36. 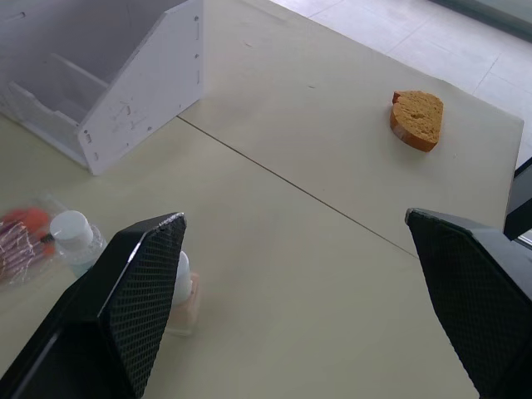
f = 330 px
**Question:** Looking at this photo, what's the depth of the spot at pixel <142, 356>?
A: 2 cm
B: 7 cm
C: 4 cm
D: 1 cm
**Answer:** B

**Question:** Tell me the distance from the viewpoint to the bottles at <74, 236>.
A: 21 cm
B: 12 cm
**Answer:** A

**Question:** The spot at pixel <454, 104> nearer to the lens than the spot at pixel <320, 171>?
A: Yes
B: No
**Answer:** B

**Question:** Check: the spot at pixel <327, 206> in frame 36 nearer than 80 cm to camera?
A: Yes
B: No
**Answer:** A

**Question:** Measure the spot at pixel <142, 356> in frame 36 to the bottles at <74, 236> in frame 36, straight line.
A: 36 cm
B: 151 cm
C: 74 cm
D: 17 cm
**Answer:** D

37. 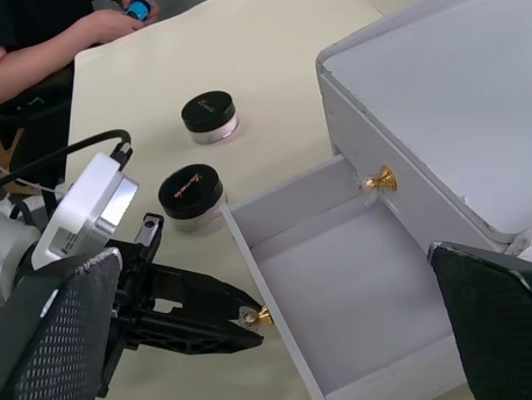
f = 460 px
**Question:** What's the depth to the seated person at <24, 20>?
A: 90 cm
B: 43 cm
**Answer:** A

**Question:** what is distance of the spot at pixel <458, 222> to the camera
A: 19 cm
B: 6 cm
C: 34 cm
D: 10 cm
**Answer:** A

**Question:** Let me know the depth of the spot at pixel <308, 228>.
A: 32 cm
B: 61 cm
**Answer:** A

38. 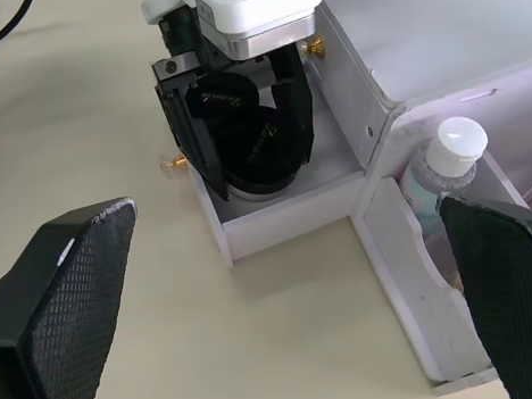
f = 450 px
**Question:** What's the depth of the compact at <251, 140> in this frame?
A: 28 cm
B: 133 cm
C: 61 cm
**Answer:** A

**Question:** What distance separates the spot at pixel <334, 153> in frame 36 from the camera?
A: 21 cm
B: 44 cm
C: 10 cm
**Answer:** B

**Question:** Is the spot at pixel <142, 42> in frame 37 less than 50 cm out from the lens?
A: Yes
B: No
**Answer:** B

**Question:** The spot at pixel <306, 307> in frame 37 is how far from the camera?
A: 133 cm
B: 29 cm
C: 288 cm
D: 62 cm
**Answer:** B

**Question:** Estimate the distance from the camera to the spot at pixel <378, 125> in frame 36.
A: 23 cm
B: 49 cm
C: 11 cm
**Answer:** B

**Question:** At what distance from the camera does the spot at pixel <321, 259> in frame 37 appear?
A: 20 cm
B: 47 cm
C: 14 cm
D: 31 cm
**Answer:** D

